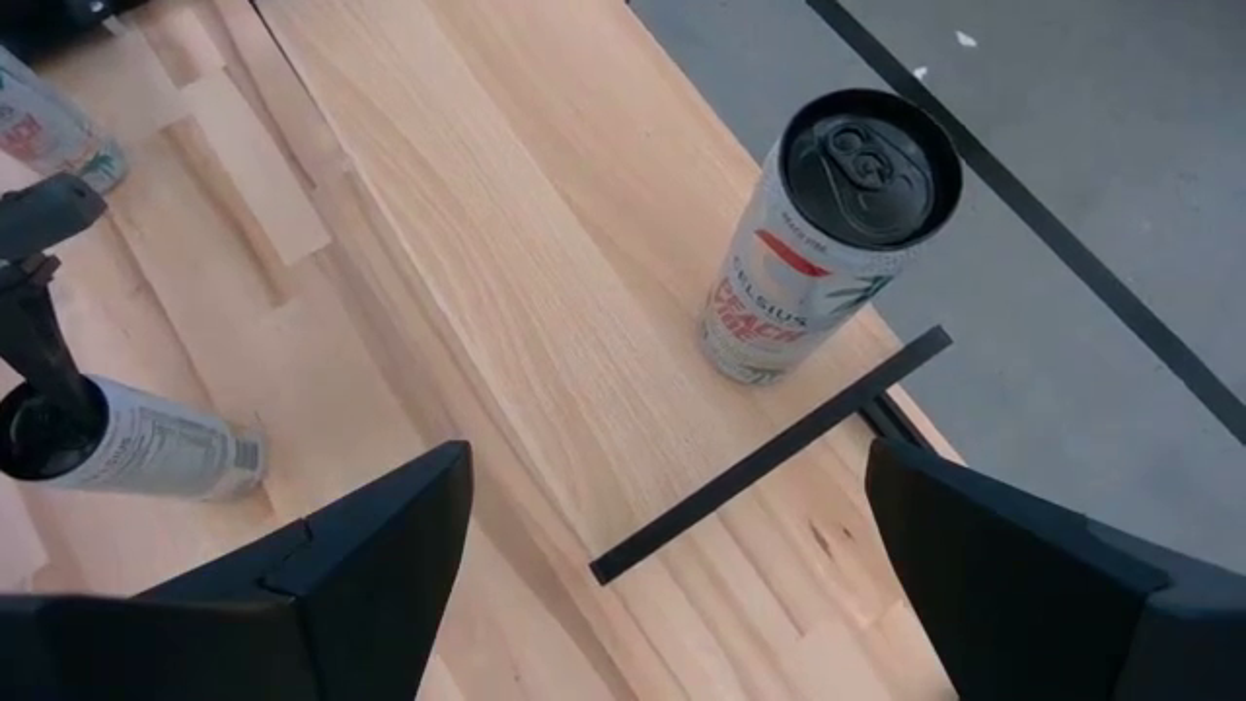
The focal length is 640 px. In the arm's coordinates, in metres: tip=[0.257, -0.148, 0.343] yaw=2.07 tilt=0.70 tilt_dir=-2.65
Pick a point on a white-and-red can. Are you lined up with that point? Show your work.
White-and-red can: pixel (828, 234)
Spot straight below the gripper: (637, 534)
Offset right in the image: about 0.049 m
Offset up in the image: about 0.073 m
Image right, in the arm's axes = (cos(yaw), sin(yaw)) = (cos(2.07), sin(2.07)) = (-0.479, 0.878)
Image up, in the arm's axes = (-sin(yaw), cos(yaw)) = (-0.878, -0.479)
Move = offset right * image right + offset up * image up = 0.049 * (-0.479, 0.878) + 0.073 * (-0.878, -0.479) = (-0.088, 0.008) m
New position = tip + move = (0.257, -0.148) + (-0.088, 0.008) = (0.169, -0.140) m
Distance to move = sqrt((-0.088)^2 + 0.008^2) = 0.088 m
Lined up (within 0.02 m)? 0.088 >= 0.02, so no
